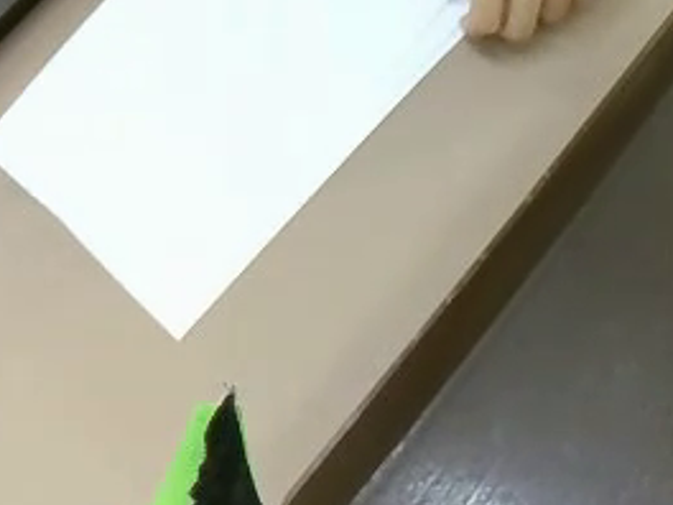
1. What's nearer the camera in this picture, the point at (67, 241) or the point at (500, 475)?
The point at (500, 475).
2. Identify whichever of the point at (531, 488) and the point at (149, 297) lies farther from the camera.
The point at (149, 297).
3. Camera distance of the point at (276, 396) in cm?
~52.1 cm.
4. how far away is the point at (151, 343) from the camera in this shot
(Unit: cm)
~56.3 cm.
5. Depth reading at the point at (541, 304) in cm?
~47.4 cm.
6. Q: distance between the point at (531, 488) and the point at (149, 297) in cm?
~26.7 cm.
